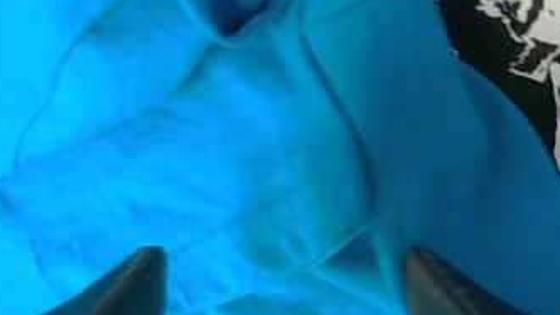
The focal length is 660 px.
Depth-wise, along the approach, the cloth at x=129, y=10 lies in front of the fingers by 0.06 meters.
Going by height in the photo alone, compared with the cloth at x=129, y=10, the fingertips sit lower.
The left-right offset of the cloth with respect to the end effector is 0.04 meters to the left.
